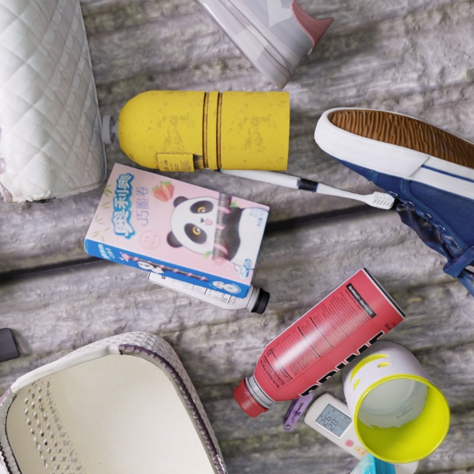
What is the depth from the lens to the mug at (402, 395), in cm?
65.8
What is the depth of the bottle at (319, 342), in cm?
67.6
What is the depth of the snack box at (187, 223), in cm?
65.2
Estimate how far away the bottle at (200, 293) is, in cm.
67.9
